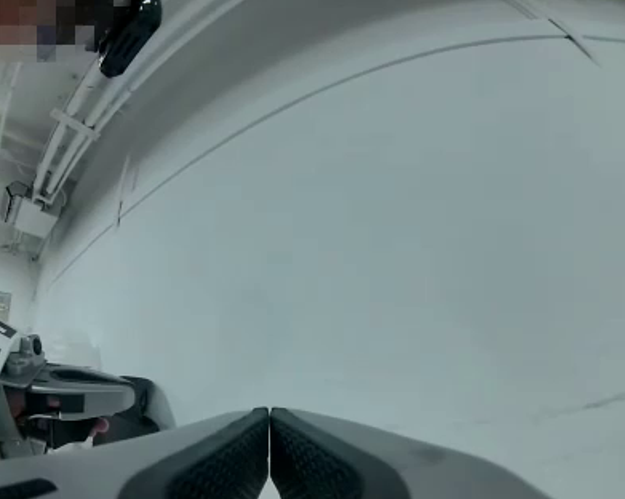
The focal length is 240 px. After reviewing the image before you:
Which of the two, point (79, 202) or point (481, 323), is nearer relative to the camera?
point (481, 323)

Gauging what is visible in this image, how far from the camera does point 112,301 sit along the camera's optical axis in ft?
3.641

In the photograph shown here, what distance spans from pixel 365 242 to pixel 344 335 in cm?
23.8

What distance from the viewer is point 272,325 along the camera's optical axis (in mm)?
649

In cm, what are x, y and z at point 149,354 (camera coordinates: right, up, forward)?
(-70.8, -44.2, 83.3)

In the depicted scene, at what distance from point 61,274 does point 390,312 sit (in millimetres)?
3352

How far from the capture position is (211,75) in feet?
4.664

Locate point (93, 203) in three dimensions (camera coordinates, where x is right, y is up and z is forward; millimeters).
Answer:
(-2097, 552, 1812)

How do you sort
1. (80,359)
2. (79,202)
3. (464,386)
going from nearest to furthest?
(464,386), (80,359), (79,202)

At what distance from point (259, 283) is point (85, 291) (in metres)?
1.749

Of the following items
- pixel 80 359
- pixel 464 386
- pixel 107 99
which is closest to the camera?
pixel 464 386

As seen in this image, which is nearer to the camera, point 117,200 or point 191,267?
point 191,267

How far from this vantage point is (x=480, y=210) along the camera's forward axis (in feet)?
1.768

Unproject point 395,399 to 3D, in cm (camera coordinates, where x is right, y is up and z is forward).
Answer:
(19.7, -32.1, 46.8)

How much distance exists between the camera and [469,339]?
1.504 feet

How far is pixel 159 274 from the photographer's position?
952 mm

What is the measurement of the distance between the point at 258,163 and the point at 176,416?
1.016 metres

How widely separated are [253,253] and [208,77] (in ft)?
4.816

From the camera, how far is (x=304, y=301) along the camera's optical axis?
2.085 ft

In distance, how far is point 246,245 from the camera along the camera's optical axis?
0.780 m

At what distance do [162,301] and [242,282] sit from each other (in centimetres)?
45.5

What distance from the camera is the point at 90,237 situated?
1.589 metres

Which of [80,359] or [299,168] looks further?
[80,359]
